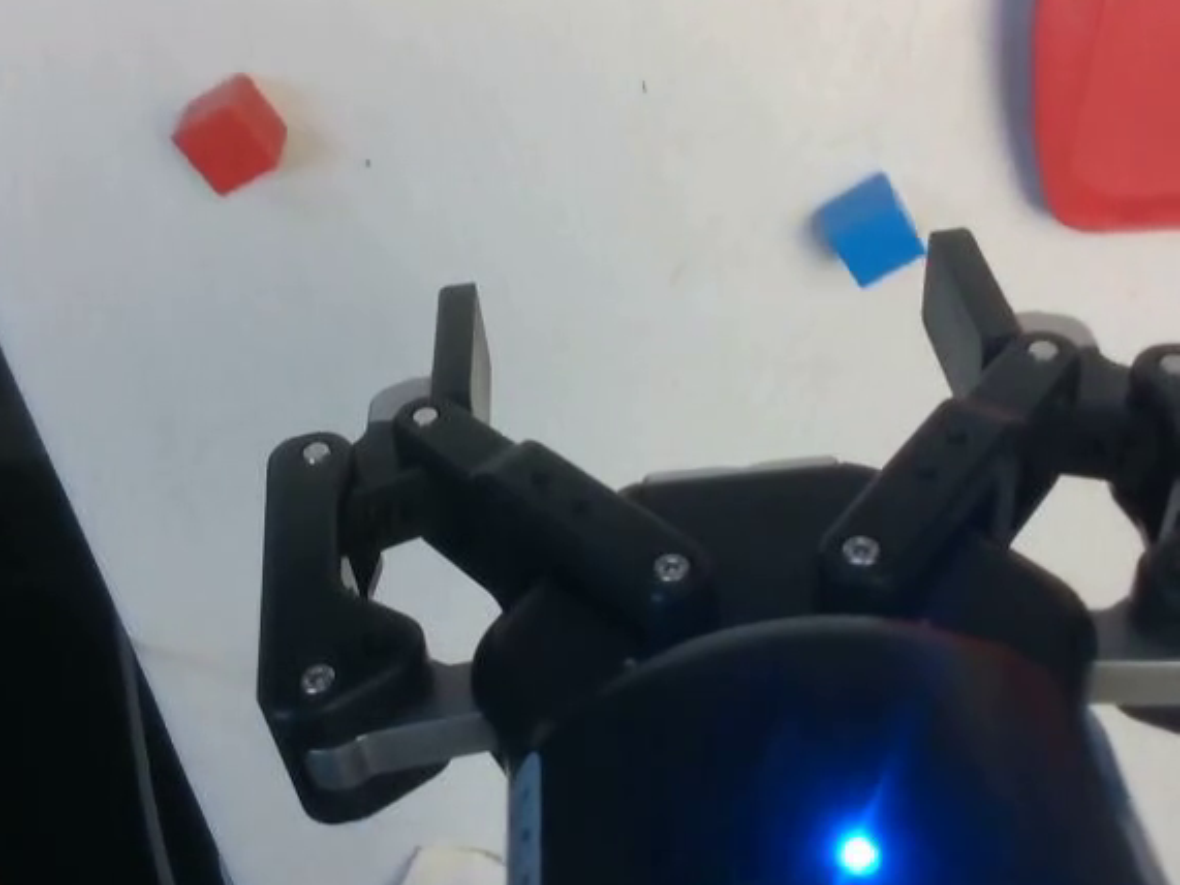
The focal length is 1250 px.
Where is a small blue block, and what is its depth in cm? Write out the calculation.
Pixel: (864, 224)
Edges: (846, 192), (890, 270)
Size in the image = √((890 - 846)² + (270 - 192)²) = 90 px
Physical size ≈ 3.7 cm
Distance = focal length × physical size / size in the image = 1250 × 3.7 / 90 = 51.4 cm
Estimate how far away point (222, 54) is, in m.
0.483
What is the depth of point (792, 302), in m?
0.549
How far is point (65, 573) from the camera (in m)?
1.649
